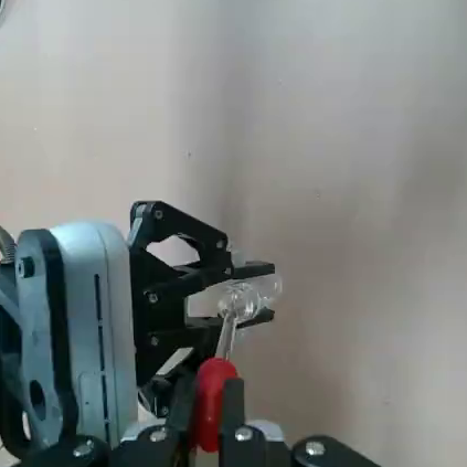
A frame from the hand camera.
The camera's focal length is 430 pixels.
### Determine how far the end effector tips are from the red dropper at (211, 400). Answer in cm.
1.5 cm

